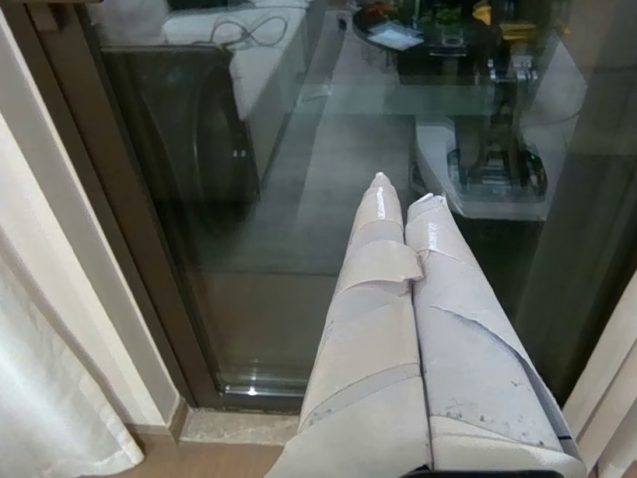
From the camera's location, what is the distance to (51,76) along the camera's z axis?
730 mm

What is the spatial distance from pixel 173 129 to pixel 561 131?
0.585 metres

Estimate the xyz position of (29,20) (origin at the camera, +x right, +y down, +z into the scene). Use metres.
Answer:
(-0.374, -0.282, 0.685)

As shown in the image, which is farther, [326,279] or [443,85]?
[326,279]

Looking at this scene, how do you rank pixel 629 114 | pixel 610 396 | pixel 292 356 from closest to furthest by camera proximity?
1. pixel 629 114
2. pixel 610 396
3. pixel 292 356

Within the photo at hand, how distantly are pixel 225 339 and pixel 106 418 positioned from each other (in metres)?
0.300

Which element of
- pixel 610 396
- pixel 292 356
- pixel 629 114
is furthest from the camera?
pixel 292 356

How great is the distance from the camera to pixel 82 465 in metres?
1.173

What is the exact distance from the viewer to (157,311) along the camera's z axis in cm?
105.4

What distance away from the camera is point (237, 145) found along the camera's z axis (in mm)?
815

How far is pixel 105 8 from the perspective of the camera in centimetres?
69.6

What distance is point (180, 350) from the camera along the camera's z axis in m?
1.136

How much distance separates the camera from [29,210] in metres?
0.792

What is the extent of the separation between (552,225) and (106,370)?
91.8 cm

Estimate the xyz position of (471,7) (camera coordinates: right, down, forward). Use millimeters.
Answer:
(192, -289, 620)

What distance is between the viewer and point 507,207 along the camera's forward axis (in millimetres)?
804

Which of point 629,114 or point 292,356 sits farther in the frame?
point 292,356

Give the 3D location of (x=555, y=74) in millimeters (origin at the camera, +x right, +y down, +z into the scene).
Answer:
(315, -218, 648)

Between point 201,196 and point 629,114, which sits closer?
point 629,114

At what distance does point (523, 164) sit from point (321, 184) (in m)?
0.321

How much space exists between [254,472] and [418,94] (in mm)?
926

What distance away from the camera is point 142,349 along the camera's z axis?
3.540 feet

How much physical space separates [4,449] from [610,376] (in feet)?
3.913
